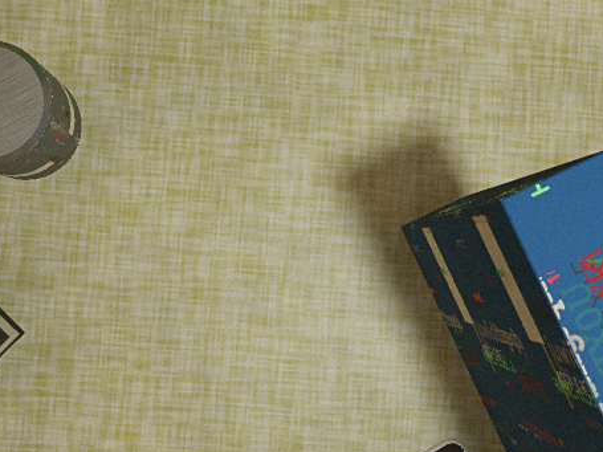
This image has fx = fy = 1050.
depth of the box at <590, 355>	42.1 centimeters.
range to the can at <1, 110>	60.7 centimeters.
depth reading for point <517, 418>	61.5 centimeters.
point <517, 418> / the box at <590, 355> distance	20.4 centimeters.
